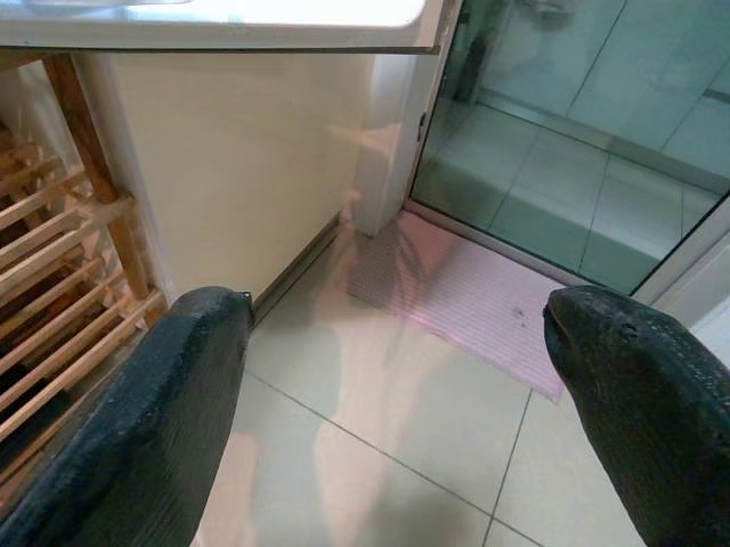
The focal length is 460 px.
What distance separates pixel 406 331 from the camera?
980 mm

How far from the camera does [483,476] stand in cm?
82.8

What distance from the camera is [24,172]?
0.481 metres

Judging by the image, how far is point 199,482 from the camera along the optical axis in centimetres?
7.5

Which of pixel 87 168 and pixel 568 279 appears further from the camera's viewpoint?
pixel 568 279

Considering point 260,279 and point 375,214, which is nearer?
point 260,279

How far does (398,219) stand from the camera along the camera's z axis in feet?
3.867

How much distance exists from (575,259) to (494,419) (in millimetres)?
518

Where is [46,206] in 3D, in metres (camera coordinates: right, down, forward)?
(-0.363, -0.072, 0.517)

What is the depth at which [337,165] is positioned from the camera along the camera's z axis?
3.105 feet

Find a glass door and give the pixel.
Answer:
(570, 138)

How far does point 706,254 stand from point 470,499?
0.662 meters

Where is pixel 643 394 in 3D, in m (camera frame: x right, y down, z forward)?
(0.042, 0.019, 0.070)

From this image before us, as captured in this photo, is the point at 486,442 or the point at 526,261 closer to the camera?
the point at 486,442

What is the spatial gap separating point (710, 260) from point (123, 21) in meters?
1.027

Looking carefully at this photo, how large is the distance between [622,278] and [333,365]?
0.762 meters

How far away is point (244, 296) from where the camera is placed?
3.83 inches

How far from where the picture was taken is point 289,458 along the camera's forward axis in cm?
80.4
